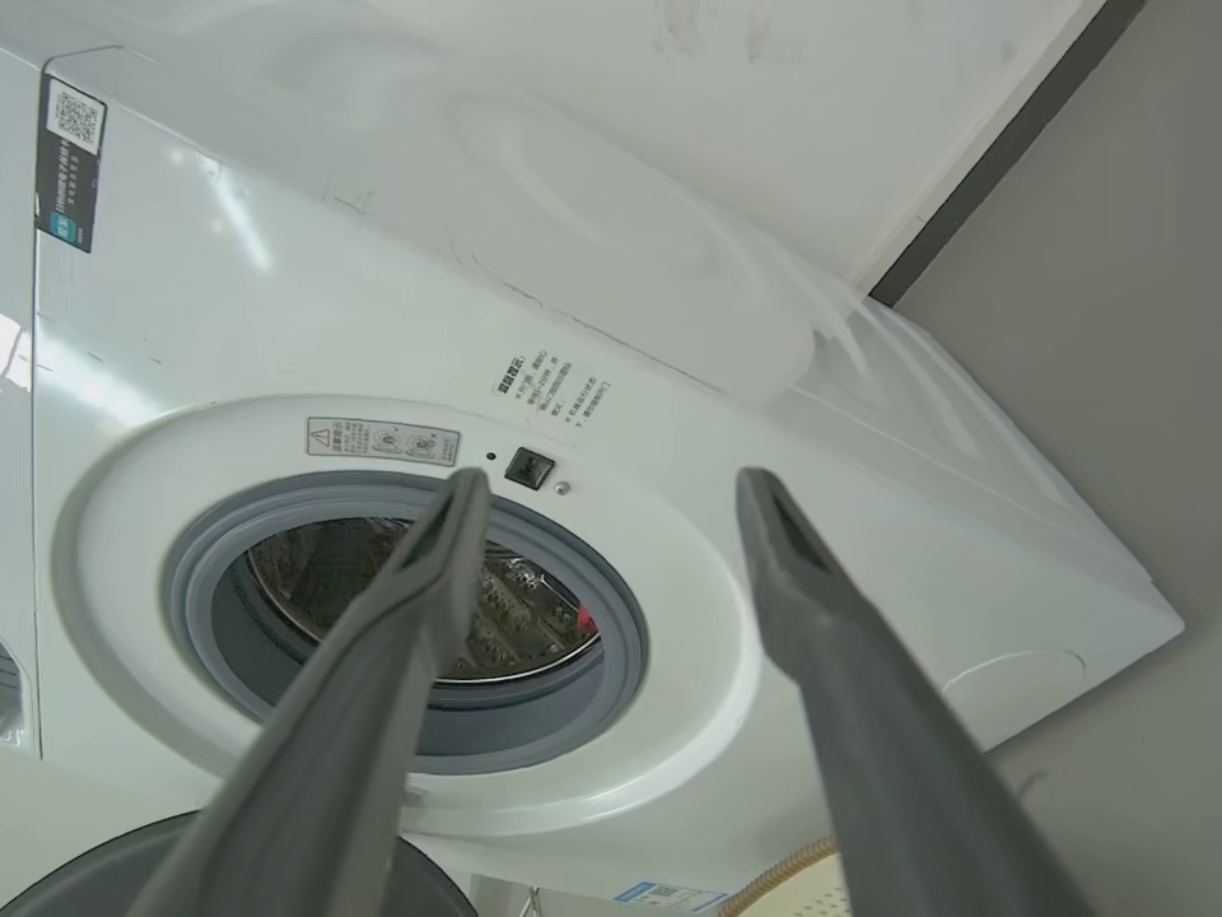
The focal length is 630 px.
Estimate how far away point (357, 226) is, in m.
0.256
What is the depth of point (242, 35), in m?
0.342
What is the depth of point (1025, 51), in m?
0.712
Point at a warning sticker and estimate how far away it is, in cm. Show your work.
Location: (336, 434)
Edge pixels: (305, 434), (459, 447)
Size in the image = sqrt((459 - 305)^2 + (447 - 434)^2) = 155 px
Physical size ≈ 8.3 cm
Depth = focal length * physical size / size in the image = 630 * 8.3 / 155 = 33.7 cm
